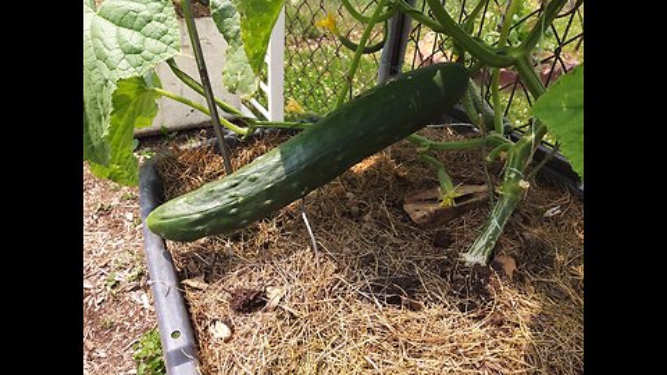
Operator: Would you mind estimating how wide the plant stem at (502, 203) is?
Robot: 1.6 cm
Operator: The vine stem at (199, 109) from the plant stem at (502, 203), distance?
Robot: 30.7 cm
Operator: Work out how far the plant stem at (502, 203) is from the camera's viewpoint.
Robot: 81.5 cm
